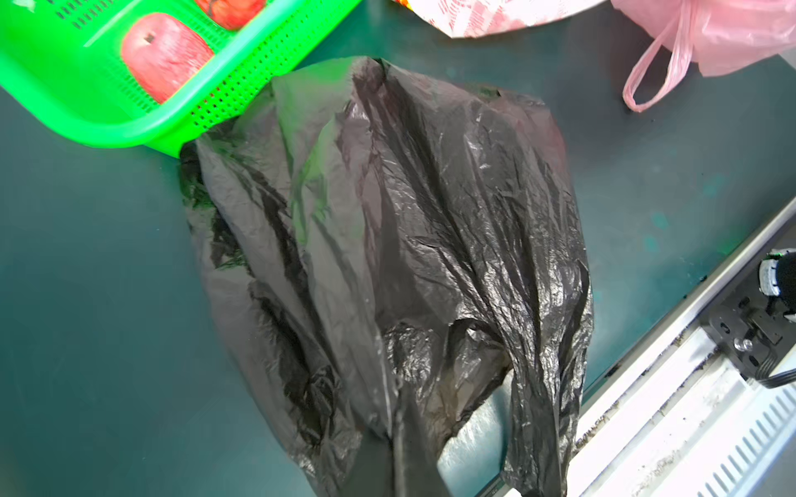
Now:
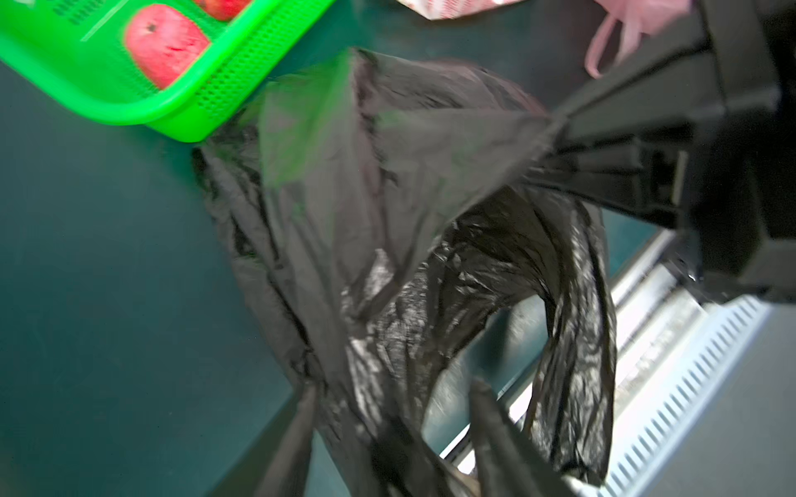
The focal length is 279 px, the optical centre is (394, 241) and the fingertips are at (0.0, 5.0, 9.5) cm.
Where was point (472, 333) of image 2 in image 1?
[486, 390]
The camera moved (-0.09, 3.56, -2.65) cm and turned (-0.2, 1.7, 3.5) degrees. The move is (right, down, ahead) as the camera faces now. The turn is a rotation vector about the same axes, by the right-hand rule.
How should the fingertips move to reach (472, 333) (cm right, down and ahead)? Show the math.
Match in image 1: (486, 390)
Lens distortion: small
Without the rotation = (486, 390) rotated by (0.2, -1.7, -3.5) degrees = (486, 382)
Parallax in y = 382 - 333 = 49 px
Pixels from centre = 382 - 241 = 141 px
Depth = (focal length * move down - pixels from centre * move ahead) / parallax = (279 * 3.56 - 141 * (-2.65)) / 49 = (993.24 - (-373.65)) / 49 = 1366.89 / 49 = 27.9 cm
Right of the camera: about 7.9 cm
Down from the camera: about 8.7 cm
From the fingertips = (right, down, depth) - fingertips = (7.9, 8.7, 27.9) - (0.0, 5.0, 9.5) = (7.9, 3.7, 18.4) cm
Between the fingers? no
